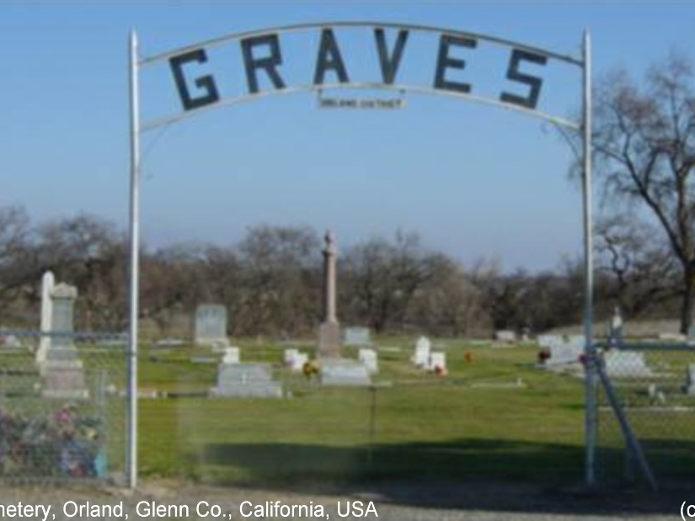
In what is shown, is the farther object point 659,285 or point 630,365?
point 659,285

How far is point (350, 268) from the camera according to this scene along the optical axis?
2872 inches

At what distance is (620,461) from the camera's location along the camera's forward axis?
15.3m

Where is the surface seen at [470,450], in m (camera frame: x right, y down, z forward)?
(1.41, 2.18, 17.27)

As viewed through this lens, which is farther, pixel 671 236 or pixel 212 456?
pixel 671 236

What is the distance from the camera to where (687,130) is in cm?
7142

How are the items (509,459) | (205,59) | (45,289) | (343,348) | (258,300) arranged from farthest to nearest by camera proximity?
(258,300)
(343,348)
(45,289)
(509,459)
(205,59)

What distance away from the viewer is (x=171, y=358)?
4496 centimetres

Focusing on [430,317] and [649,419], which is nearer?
[649,419]

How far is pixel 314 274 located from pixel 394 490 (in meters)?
55.7

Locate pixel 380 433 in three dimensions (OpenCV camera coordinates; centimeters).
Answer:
(42, 221, 1923)

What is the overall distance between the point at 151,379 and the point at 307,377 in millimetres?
4176

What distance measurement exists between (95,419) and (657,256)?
68021 millimetres

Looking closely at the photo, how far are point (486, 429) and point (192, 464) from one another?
6.97m

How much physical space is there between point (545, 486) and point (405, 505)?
1760mm

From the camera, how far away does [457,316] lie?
255 feet

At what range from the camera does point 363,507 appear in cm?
1208

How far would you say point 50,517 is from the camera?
37.2 feet

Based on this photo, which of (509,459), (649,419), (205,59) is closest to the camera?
(205,59)

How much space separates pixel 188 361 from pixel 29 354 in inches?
258

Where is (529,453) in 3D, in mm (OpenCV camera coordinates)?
(2040, 2162, 16927)

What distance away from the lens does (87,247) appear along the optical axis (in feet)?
245

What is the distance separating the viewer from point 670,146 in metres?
71.0
